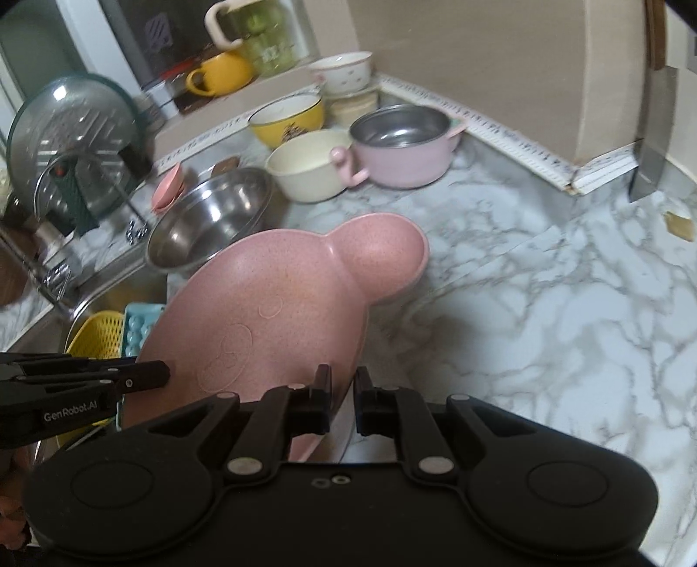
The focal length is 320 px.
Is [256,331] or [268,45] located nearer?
[256,331]

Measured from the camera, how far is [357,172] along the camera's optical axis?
374mm

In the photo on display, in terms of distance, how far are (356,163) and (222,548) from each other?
390mm

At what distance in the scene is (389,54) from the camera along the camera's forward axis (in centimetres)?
42.6

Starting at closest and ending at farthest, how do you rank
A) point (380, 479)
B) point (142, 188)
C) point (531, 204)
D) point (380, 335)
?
1. point (380, 479)
2. point (380, 335)
3. point (531, 204)
4. point (142, 188)

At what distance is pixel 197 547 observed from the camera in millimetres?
34

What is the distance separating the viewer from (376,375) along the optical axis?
9.81 inches

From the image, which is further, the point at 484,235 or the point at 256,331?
the point at 484,235

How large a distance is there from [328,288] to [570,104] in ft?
0.876

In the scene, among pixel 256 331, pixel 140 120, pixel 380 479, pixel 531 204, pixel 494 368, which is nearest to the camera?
pixel 380 479

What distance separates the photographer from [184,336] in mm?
204

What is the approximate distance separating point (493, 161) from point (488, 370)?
0.823 ft

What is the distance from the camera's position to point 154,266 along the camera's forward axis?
1.086 ft

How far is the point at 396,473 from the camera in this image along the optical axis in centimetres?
5.5

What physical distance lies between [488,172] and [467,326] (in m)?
0.220

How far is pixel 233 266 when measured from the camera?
0.704ft

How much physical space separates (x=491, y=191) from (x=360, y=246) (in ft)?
0.800

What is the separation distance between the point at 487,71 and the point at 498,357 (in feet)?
0.985

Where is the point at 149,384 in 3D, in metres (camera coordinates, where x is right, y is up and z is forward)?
(-0.122, -0.056, 0.173)

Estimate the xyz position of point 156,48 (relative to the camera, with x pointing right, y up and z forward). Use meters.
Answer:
(-0.340, 0.452, 0.387)

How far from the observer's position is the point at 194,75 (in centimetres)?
44.2

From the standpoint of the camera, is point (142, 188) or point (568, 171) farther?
point (142, 188)

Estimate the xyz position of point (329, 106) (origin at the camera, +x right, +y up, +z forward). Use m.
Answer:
(-0.023, 0.329, 0.495)
